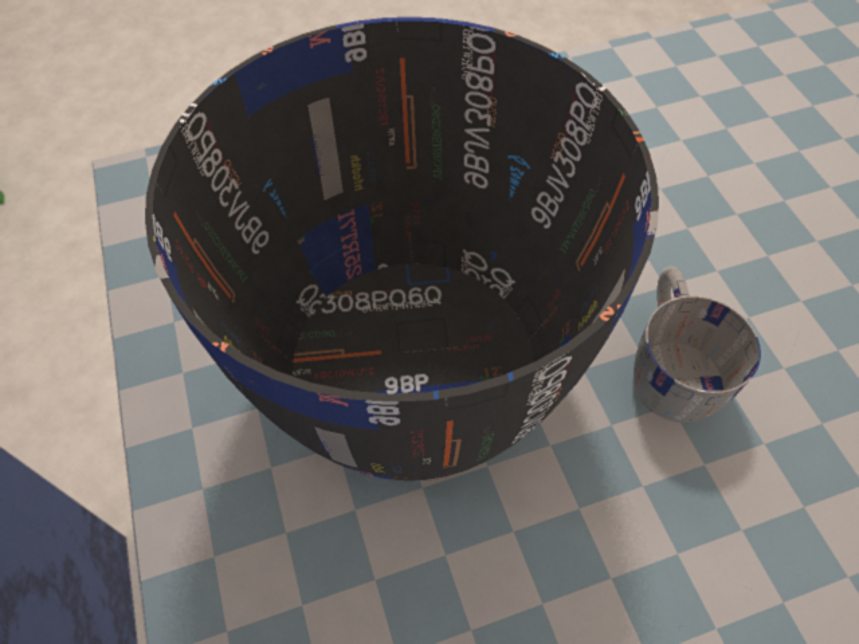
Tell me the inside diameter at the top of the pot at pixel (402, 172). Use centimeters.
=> 24.0 cm
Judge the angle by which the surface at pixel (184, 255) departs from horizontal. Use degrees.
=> 86 deg
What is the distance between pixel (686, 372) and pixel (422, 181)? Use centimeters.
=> 23.2 cm
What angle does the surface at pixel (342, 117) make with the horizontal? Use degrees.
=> 83 deg
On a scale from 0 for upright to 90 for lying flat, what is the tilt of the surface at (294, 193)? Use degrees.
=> 10 deg
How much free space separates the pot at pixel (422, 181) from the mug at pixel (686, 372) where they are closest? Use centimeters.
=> 4.5 cm
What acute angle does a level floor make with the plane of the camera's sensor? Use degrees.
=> 32 deg
